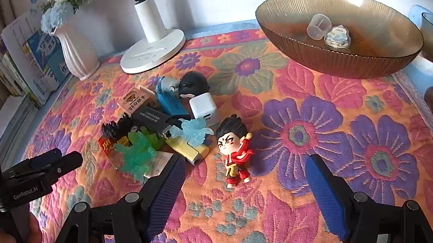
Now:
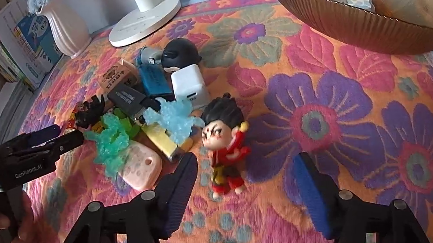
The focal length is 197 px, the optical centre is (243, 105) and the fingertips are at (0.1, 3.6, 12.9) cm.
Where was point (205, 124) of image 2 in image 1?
[218, 135]
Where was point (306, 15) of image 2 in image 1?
[291, 54]
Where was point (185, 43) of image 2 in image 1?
[198, 75]
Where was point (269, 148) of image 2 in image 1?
[266, 152]
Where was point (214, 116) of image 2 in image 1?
[227, 129]
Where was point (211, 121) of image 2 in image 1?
[225, 133]
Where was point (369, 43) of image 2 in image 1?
[342, 73]
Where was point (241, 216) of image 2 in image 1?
[249, 200]
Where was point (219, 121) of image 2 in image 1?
[231, 133]
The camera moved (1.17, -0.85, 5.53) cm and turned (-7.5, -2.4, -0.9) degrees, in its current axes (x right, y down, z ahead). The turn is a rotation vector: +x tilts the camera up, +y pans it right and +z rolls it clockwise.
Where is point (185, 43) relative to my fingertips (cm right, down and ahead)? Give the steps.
Match in image 1: (198, 75)
Lens distortion: too large to triangulate
Depth ≈ 18.0 cm
Right of the camera ≈ -5.7 cm
Down from the camera ≈ -6.1 cm
Offset = (right, down, depth) − fingertips = (-5.7, -6.1, 18.0) − (0.1, 3.6, 12.9) = (-5.8, -9.7, 5.1) cm
If I closed now, would that point be between the fingertips? no
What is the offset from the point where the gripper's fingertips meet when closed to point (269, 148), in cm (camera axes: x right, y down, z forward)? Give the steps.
Match in image 1: (266, 152)
Lens distortion: small
Without the rotation = (266, 152) rotated by (7.5, 2.4, 0.9) degrees = (273, 126)
Parallax in y = 126 − 148 = -22 px
Pixels from centre = 126 − 105 = 21 px
Depth = (focal length × move down − pixels from centre × move ahead) ÷ parallax = (197 × (-0.85) − 21 × 5.53) ÷ (-22) = (-167.45 − 116.13) ÷ (-22) = -283.58 ÷ (-22) = 12.9 cm
Right of the camera = (x − centre x) × depth ÷ focal length = (269 − 243) × 12.9 ÷ 197 = 1.7 cm
Down from the camera = (y − centre y) × depth ÷ focal length = (148 − 105) × 12.9 ÷ 197 = 2.8 cm
Offset = (right, down, depth) − fingertips = (1.7, 2.8, 12.9) − (0.1, 3.6, 12.9) = (1.6, -0.8, 0.0) cm
If I closed now, would that point be between the fingertips? yes
